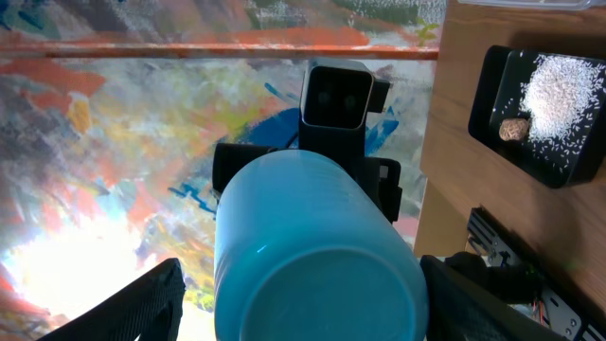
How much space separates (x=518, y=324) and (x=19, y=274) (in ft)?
5.595

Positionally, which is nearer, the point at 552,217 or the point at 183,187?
the point at 552,217

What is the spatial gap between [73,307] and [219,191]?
4.895ft

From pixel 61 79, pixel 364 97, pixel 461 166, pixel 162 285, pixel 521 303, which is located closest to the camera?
pixel 162 285

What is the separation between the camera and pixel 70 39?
87.0 cm

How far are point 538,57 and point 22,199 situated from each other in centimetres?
153.9

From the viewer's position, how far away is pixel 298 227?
7.8 cm

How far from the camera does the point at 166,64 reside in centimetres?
90.6

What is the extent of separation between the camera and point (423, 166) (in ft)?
3.331

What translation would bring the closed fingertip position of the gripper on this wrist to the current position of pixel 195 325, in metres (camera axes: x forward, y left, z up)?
(1.299, 0.478, -0.680)

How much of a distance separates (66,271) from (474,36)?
1624 millimetres

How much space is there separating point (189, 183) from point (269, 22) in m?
0.592

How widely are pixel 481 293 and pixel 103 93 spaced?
1.112m

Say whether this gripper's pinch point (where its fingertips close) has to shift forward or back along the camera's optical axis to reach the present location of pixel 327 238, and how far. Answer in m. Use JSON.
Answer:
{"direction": "back", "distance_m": 0.018}

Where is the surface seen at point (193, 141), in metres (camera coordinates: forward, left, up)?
(1.011, 0.351, 0.090)

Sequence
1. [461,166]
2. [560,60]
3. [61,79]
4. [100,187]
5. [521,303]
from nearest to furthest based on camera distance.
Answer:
[560,60] < [521,303] < [461,166] < [61,79] < [100,187]

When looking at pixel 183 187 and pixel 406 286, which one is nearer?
pixel 406 286

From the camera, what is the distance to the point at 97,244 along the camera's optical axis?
117.8cm

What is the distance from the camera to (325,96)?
202mm

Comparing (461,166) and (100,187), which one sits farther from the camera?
(100,187)

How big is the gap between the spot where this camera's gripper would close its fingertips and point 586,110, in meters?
0.555

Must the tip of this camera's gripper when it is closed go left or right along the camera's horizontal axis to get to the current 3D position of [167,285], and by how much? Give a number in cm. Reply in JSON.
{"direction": "left", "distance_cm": 3.7}

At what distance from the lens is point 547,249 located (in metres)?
0.519

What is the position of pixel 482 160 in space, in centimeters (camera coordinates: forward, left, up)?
(69.8, -41.7, 1.9)

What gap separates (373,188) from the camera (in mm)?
178

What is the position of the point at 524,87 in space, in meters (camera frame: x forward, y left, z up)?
(0.559, -0.412, 0.150)

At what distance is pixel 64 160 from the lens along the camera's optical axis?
1027 millimetres
